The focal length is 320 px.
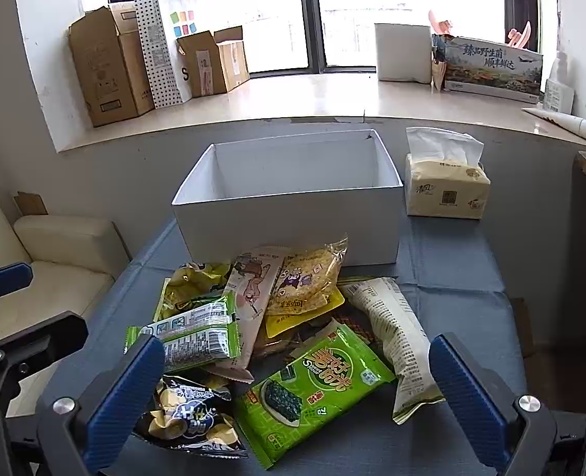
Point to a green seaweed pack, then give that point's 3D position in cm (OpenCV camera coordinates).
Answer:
[315,394], at (2.1, 14.4, 26.7)

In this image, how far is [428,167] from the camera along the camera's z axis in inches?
18.46

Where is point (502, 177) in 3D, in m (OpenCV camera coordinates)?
(0.426, -0.126, 0.537)

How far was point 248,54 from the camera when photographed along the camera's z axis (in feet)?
3.438

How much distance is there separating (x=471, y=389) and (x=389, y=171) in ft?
1.232

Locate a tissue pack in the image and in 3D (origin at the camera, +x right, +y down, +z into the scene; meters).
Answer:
(447,188), at (0.243, -0.080, 0.455)

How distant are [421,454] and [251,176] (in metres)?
0.507

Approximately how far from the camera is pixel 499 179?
1.782 ft

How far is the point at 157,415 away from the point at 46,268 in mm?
1102

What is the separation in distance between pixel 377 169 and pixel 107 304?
48.6cm

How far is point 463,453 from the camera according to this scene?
0.693ft

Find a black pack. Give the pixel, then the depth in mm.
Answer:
(189, 415), 231 mm

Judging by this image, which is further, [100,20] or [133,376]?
[100,20]

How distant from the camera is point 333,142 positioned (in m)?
0.528

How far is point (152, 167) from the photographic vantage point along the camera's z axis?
73.5 centimetres

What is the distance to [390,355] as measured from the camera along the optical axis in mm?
274

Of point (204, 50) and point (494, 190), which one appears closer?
point (494, 190)

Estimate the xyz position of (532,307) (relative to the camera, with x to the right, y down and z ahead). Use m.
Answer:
(0.694, 0.198, 0.711)

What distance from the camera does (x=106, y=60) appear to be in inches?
29.32

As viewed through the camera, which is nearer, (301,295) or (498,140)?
(301,295)
